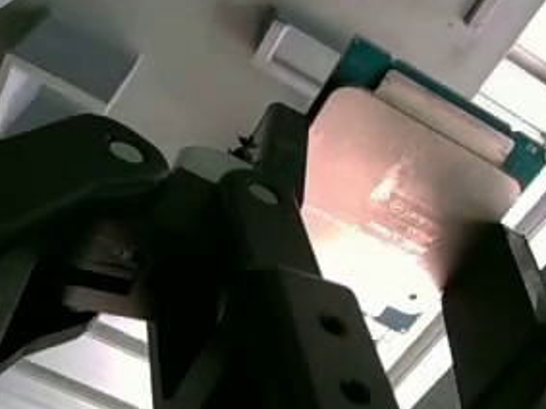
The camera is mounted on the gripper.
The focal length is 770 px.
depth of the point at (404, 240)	14.8 cm
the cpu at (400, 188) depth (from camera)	14.3 cm
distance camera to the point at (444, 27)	25.7 cm
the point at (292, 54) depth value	25.8 cm
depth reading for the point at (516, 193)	14.5 cm
